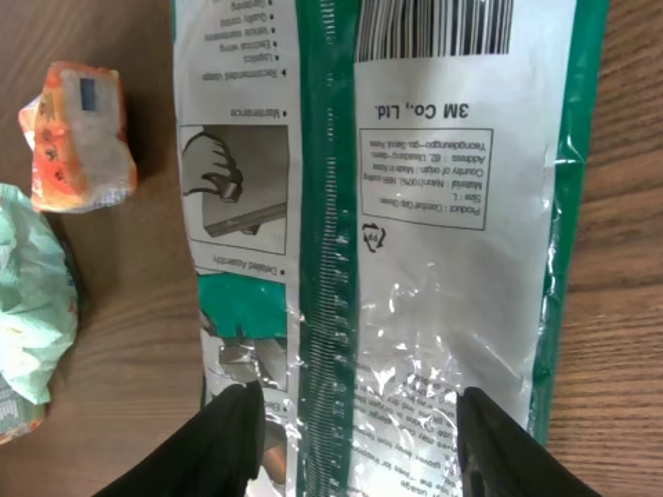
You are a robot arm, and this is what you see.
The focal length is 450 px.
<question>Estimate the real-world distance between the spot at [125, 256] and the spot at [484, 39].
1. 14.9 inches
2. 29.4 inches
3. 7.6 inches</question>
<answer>3. 7.6 inches</answer>
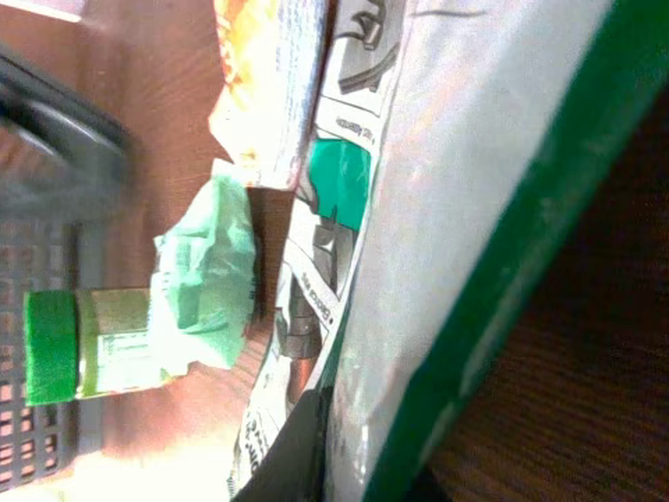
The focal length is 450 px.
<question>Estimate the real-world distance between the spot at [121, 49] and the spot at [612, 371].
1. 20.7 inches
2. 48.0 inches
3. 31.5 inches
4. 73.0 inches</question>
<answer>1. 20.7 inches</answer>
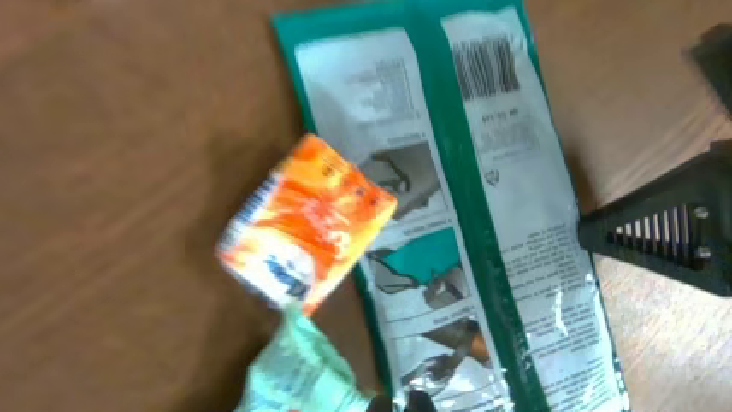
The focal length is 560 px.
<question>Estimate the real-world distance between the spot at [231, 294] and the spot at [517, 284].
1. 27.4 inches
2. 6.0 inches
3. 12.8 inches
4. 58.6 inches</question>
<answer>2. 6.0 inches</answer>
